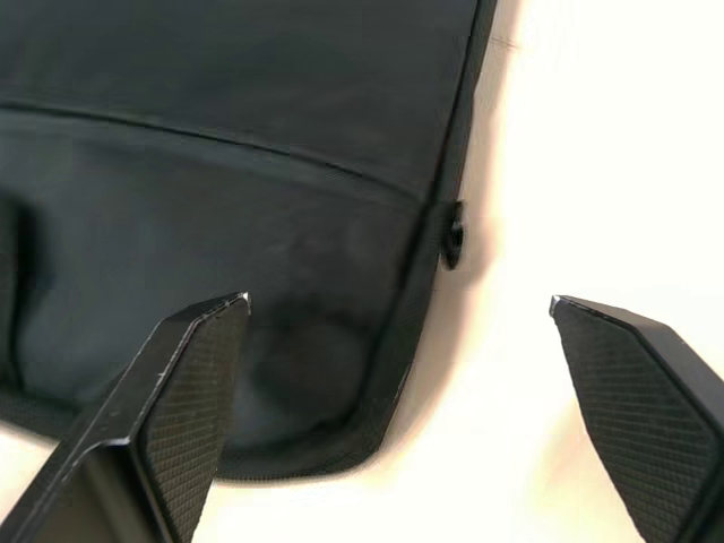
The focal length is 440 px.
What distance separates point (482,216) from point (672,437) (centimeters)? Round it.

roughly 10 cm

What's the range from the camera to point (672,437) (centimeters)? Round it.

I'd estimate 6 cm.

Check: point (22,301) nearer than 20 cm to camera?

Yes

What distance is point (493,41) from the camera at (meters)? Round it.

That's 0.19 m.

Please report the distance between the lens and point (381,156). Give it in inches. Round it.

That's 6 in.

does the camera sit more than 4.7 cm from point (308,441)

Yes

